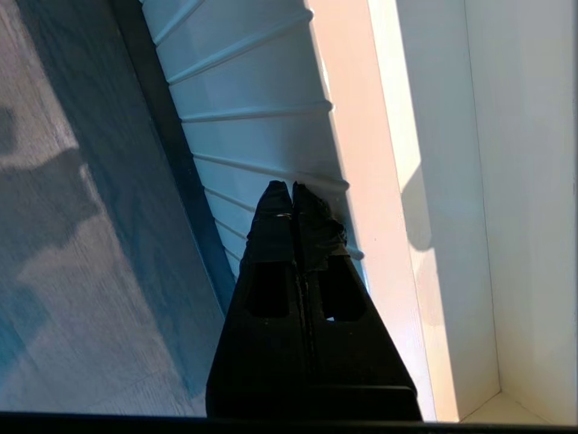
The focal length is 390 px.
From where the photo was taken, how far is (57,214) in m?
0.430

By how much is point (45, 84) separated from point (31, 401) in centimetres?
38.7

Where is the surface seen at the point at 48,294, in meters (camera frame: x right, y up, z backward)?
(-0.294, -0.094, -0.440)

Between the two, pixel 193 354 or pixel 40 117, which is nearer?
pixel 40 117

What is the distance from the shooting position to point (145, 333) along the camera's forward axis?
20.00 inches

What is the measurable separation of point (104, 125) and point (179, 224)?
0.507 ft

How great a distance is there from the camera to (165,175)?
1.585 feet

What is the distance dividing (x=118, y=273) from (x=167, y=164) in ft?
0.509

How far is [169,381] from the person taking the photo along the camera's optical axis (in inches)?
21.14

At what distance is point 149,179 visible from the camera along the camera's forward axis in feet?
1.557

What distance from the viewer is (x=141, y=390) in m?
0.519

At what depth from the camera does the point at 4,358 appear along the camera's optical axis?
0.427 metres

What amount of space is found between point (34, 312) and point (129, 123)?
0.256 meters

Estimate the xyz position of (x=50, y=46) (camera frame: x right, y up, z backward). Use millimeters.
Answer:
(-263, 188, -396)

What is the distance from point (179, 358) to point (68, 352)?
0.148 m

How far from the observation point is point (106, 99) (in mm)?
433

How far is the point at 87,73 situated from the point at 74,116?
2.01 inches

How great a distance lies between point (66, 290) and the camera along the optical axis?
1.473 feet

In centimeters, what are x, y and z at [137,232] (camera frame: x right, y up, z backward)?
(-19.7, -2.0, -47.9)
